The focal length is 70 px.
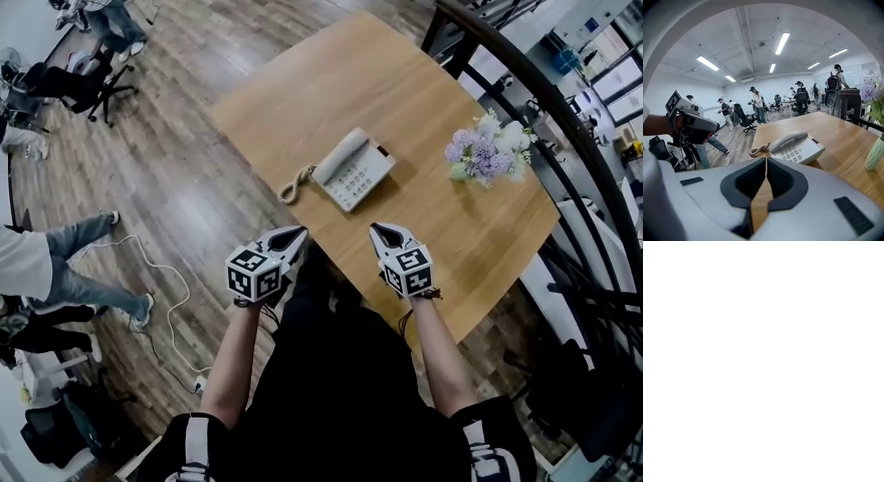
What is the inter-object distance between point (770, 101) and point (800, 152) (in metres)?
5.125

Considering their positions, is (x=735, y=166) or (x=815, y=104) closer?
(x=735, y=166)

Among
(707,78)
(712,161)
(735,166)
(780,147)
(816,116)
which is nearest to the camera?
(735,166)

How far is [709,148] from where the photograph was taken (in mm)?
2017

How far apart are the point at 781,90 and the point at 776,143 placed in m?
5.374

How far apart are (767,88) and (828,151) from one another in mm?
5389

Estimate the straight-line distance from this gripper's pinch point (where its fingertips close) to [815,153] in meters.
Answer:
0.217

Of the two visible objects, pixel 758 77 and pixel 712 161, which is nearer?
pixel 712 161

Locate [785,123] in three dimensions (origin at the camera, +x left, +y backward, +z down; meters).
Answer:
(-0.223, -0.687, 0.030)

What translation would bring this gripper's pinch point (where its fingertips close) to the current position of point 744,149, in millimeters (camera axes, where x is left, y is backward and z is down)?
(495, -1588, 676)

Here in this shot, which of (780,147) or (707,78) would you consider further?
(707,78)

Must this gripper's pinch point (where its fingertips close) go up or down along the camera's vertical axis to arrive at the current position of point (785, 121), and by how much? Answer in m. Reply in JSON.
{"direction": "up", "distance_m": 0.043}

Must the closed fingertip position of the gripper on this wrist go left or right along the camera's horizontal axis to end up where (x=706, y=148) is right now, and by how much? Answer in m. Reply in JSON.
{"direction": "left", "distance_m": 2.032}

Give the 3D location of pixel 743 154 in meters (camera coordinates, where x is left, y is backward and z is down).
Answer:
(0.474, -1.506, 0.781)

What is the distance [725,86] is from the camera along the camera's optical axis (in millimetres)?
4926

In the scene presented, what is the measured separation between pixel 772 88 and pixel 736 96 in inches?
107.27

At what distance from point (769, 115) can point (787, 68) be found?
381.0 cm

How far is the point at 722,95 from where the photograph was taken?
477.0 centimetres

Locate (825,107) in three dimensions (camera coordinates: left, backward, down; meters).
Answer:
(-3.667, -3.363, -0.791)

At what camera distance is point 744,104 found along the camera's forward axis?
5.195 metres

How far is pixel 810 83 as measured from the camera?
477.8cm

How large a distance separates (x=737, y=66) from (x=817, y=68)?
18.733 feet

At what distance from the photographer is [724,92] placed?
199.41 inches

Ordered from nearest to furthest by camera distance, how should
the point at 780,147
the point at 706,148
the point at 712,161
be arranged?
the point at 780,147 → the point at 712,161 → the point at 706,148

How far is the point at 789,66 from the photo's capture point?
438.0 centimetres

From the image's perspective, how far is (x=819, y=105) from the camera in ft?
10.880
